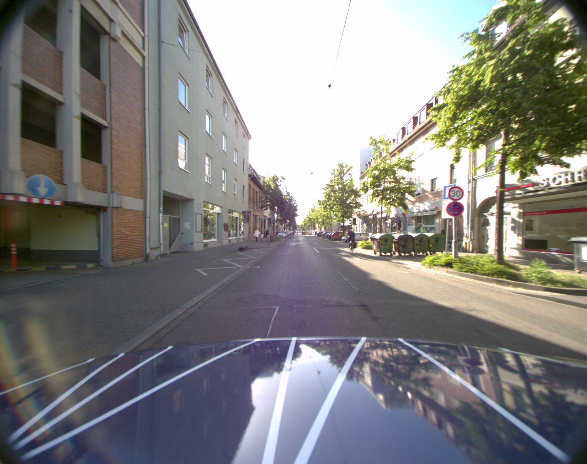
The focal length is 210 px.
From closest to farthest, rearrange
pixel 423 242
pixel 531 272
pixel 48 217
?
pixel 531 272
pixel 48 217
pixel 423 242

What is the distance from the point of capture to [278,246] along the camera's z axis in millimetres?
22053

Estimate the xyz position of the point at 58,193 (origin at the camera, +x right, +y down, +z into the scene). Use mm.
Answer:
(-6439, -1104, 5610)

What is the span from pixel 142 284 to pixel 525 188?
55.0 feet

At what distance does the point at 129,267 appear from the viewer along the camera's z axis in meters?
7.89

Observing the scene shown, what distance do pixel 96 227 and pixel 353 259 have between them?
11397mm

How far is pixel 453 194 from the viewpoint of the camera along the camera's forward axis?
26.1 feet

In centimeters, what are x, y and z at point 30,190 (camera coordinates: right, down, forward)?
(-645, -107, 502)

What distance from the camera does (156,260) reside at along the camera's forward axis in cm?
923

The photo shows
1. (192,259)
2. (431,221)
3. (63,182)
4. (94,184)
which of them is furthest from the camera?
(431,221)

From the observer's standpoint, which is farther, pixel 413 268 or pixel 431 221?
pixel 431 221

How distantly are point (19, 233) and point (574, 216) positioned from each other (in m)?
26.1

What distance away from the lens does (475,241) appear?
47.9 ft

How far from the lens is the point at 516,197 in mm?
10359

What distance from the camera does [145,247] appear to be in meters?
8.62

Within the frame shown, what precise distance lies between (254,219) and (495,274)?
2776 centimetres

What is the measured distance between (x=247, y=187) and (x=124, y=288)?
21395 mm

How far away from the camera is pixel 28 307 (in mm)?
4214

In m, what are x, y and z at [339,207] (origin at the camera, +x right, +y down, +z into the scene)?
(7.40, -4.50, 34.19)

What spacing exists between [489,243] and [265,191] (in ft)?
80.9

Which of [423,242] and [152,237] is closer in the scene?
[152,237]

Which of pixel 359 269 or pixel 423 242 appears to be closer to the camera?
pixel 359 269

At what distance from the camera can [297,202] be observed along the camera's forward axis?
56447 millimetres
